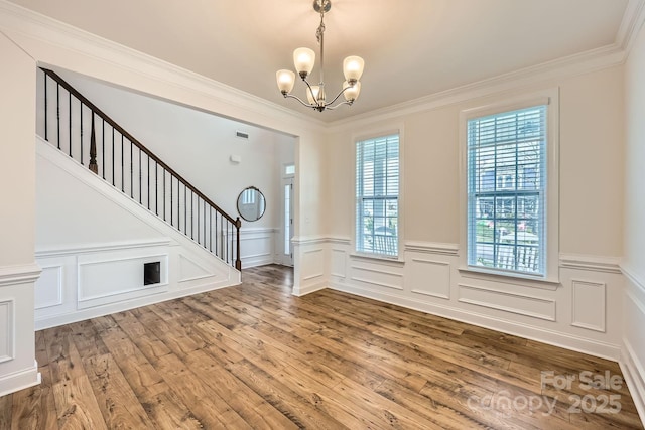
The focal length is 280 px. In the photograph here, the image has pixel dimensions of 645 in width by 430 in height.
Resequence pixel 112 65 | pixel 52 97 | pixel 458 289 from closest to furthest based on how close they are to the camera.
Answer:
1. pixel 112 65
2. pixel 458 289
3. pixel 52 97

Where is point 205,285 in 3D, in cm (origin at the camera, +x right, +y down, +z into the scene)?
(-192, 115, 457)

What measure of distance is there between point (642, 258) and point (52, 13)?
462 centimetres

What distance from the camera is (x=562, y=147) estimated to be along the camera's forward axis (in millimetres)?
2721

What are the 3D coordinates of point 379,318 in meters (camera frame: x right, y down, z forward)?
(0.71, 1.29, 3.47)

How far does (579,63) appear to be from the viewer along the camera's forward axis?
8.67ft

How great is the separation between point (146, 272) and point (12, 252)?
6.72 feet

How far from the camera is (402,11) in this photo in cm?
204

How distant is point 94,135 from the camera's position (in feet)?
13.2

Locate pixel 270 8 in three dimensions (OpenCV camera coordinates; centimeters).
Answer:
(-38, -150, 203)

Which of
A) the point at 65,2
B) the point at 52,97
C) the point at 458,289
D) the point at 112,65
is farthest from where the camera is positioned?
the point at 52,97

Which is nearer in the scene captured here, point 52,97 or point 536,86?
point 536,86

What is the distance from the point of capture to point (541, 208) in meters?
2.84

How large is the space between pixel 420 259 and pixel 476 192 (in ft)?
3.56

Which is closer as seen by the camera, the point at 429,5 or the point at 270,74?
the point at 429,5

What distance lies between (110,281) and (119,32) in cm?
292

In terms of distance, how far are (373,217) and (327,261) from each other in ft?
3.87

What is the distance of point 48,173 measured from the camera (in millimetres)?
3119

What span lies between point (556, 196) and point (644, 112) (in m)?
0.96

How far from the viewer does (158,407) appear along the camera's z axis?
6.23 feet

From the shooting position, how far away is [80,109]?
4.26m

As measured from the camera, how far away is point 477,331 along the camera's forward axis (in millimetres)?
3102

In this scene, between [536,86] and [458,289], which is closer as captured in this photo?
[536,86]
